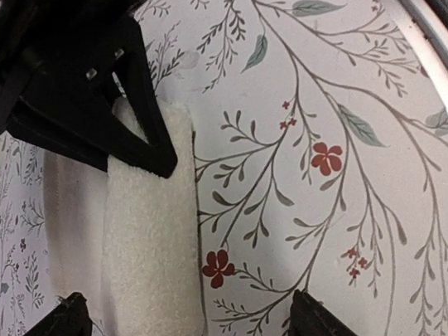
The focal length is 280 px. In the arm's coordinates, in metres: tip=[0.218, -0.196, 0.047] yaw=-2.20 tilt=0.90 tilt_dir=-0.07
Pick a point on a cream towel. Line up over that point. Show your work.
Cream towel: pixel (151, 271)
Spot straight below the gripper: (241, 292)
Offset right in the picture ≈ -0.026 m
Offset up in the picture ≈ 0.012 m
Picture right, in the arm's axes = (cos(yaw), sin(yaw)) = (cos(-2.20), sin(-2.20)) = (-0.589, -0.808)
Picture up, in the arm's axes = (-sin(yaw), cos(yaw)) = (0.808, -0.589)
Move = offset right × picture right + offset up × picture up = -0.026 × (-0.589, -0.808) + 0.012 × (0.808, -0.589) = (0.025, 0.014) m
New position = tip + move = (0.218, -0.196) + (0.025, 0.014) = (0.243, -0.182) m
Distance to move = √(0.025² + 0.014²) = 0.029 m
Lined up before moving (within 0.02 m)? 0.029 ≥ 0.02, so no
